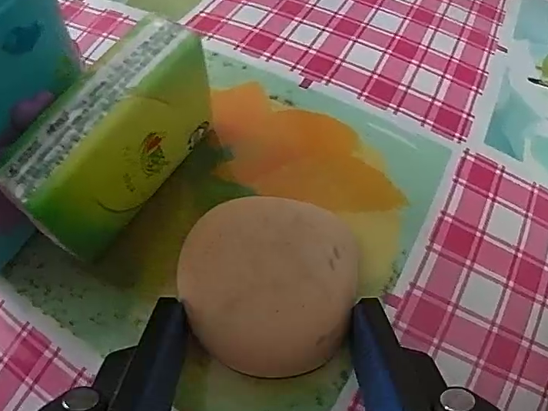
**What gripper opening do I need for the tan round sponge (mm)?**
Approximately 45 millimetres.

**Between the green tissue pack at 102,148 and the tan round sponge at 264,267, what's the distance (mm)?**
About 49 millimetres.

